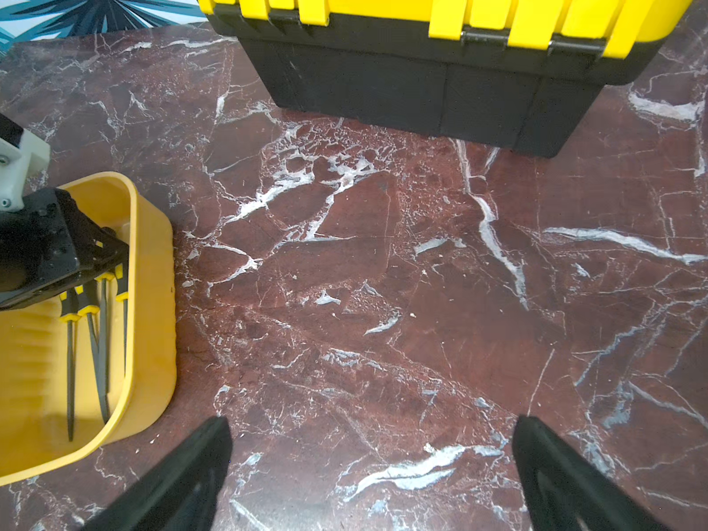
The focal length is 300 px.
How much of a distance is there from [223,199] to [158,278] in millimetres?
111

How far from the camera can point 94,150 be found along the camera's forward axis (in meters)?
0.43

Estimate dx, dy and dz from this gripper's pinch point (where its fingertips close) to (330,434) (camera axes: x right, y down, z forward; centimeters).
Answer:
(-2.6, 8.5, 16.2)

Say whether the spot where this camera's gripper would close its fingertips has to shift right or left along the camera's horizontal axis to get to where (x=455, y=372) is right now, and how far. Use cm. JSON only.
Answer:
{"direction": "right", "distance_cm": 8.1}

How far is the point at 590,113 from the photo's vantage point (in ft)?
0.98

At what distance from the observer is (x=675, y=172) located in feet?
0.86

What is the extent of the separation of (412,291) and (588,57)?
7.83 inches

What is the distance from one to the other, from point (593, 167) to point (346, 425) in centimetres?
32.8

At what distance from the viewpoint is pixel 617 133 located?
0.29 meters

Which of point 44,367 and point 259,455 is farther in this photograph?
point 44,367

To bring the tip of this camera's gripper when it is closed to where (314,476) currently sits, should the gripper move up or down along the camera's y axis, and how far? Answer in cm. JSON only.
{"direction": "down", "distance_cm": 11.3}

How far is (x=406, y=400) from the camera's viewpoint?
0.25 m

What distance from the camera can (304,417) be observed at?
26.6 centimetres

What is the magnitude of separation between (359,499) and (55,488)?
285mm

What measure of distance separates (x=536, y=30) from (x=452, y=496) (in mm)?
305

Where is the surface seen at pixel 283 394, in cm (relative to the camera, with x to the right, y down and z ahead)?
(-6.3, 10.8, 27.6)

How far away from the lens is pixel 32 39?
0.55 m

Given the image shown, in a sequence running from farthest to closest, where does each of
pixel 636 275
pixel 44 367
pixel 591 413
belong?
pixel 44 367 → pixel 636 275 → pixel 591 413

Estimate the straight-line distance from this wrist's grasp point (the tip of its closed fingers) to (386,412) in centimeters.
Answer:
17.3

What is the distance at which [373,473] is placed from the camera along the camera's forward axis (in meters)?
0.24

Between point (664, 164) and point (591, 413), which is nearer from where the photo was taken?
point (591, 413)

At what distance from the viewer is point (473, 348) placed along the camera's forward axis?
0.835ft

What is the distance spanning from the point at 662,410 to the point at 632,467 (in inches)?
1.82

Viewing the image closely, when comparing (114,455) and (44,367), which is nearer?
(114,455)

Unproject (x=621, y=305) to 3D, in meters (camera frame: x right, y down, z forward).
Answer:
(0.226, 0.032, 0.240)

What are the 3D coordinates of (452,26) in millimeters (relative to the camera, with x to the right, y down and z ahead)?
(65, -147, 191)

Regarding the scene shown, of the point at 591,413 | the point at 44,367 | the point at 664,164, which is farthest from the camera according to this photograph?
the point at 44,367
